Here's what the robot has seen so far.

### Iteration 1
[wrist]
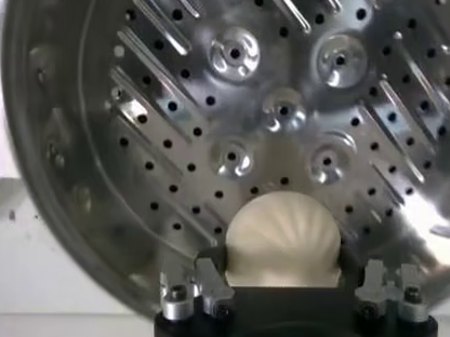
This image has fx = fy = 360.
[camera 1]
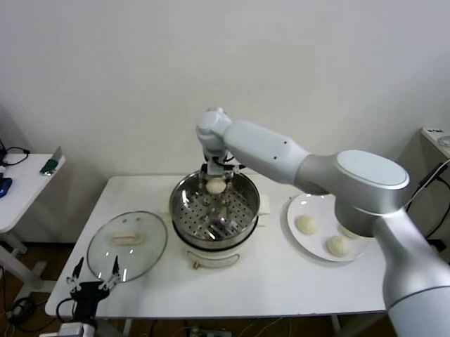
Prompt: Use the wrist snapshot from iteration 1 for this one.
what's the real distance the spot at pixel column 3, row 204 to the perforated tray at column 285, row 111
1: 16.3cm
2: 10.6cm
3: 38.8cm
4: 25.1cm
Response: 3


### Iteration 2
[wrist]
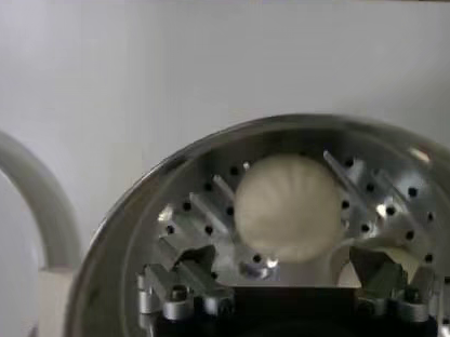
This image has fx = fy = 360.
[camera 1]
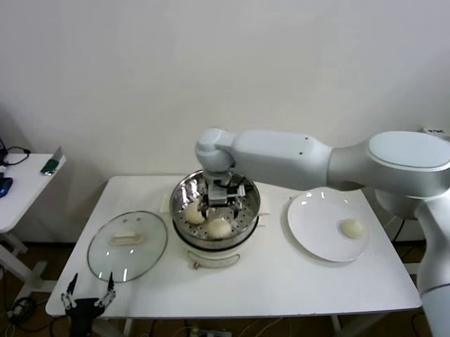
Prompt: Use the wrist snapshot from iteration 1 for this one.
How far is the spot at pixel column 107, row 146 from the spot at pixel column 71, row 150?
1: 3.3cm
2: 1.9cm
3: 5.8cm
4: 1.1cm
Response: 1


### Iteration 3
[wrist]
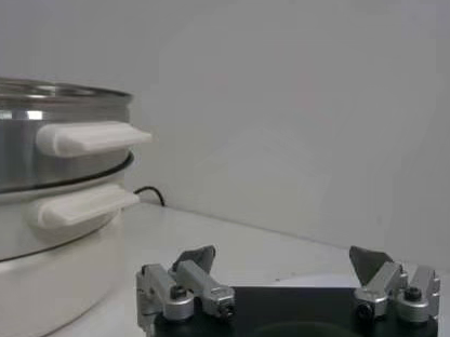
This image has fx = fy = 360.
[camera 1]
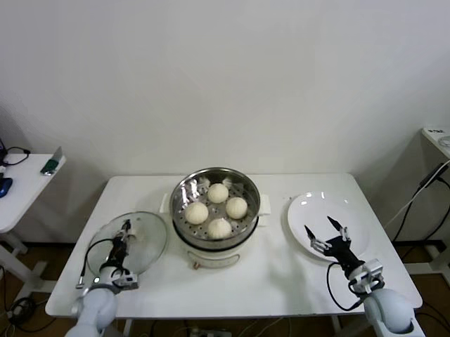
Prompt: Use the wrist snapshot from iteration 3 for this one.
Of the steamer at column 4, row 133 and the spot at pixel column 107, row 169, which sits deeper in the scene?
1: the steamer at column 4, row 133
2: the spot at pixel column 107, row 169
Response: 2

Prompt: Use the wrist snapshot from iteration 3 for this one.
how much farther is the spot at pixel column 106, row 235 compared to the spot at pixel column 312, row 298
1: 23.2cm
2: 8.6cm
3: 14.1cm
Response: 1

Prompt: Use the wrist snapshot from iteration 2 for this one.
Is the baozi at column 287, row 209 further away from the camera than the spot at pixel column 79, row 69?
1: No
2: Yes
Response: 1

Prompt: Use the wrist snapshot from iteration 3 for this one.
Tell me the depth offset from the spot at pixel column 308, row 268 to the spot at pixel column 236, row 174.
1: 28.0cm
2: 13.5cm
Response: 2

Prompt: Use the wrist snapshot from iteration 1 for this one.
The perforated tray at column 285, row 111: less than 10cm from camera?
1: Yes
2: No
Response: 2

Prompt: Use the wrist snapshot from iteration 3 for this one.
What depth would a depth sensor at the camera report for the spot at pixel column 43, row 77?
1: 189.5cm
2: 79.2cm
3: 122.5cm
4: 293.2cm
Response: 2

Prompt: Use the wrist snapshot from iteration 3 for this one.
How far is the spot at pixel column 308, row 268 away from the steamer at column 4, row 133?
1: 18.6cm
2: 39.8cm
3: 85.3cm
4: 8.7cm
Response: 2

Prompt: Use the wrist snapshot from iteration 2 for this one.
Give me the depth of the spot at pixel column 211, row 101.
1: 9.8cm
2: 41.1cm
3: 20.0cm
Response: 2

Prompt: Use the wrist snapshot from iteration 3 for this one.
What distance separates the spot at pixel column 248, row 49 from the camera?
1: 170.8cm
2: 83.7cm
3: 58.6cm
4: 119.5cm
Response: 3

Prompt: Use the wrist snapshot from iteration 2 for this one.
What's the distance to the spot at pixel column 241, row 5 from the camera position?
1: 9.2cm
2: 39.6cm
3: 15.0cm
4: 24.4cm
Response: 2

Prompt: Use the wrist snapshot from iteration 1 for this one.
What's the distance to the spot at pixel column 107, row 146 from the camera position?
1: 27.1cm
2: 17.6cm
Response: 1

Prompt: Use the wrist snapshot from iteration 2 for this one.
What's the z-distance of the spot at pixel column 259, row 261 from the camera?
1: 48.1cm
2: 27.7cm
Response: 2

